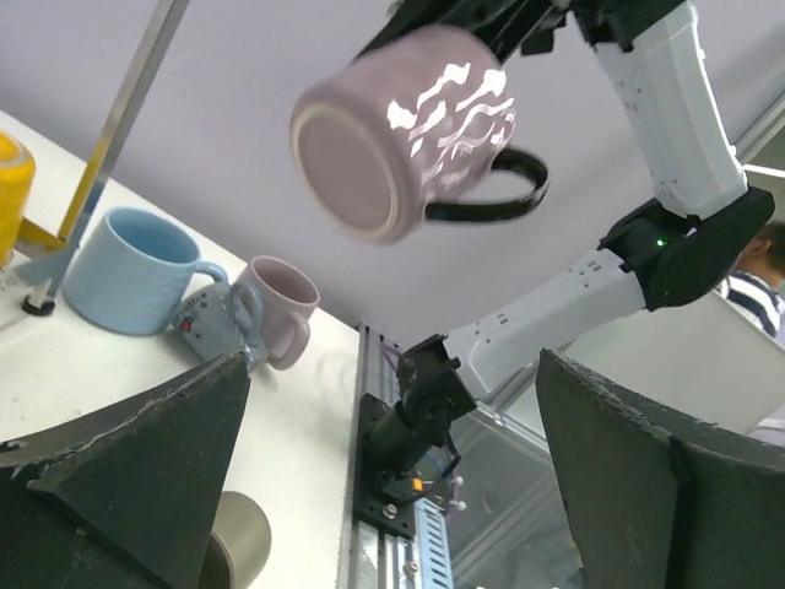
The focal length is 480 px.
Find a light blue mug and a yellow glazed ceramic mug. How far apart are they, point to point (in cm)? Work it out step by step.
Light blue mug: at (126, 281), depth ≈ 42.5 cm
Yellow glazed ceramic mug: at (17, 165), depth ≈ 31.7 cm
Gap across the image ≈ 7.5 cm
Depth gap = 42.5 - 31.7 = 10.8 cm
Distance = √(gap across the image² + depth gap²) = √(7.5² + 10.8²) = 13.1 cm
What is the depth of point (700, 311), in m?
0.824
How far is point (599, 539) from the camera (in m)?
0.102
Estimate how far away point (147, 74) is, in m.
0.343
